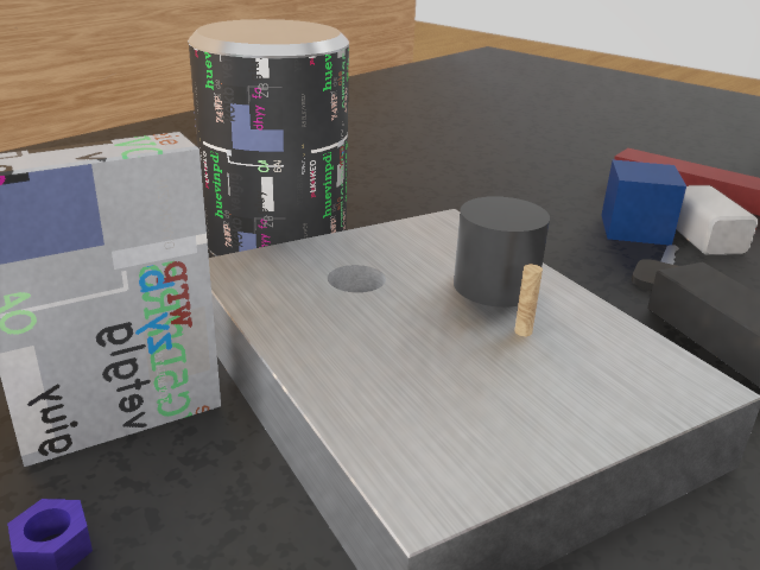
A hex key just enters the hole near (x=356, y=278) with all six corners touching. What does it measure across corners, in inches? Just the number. 0.9
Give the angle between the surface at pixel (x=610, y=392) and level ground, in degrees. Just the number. 0
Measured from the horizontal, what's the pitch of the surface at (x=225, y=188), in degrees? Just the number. 90
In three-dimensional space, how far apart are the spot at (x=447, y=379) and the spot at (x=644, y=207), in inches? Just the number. 8.6
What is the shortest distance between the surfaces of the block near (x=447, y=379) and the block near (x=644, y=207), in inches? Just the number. 3.9
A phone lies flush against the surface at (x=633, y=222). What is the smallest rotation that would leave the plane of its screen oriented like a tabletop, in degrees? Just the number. 90
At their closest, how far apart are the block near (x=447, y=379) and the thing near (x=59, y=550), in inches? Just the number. 2.5
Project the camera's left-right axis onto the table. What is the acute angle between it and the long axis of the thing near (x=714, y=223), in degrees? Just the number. 83
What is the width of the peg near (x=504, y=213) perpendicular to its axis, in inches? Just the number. 1.4
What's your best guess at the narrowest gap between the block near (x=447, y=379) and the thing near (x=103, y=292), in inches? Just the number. 0.4
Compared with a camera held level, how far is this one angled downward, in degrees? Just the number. 29
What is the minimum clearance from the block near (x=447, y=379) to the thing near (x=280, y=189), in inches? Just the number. 0.8
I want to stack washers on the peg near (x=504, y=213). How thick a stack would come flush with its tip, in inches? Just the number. 1.3
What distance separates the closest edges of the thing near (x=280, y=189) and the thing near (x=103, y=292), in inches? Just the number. 3.5
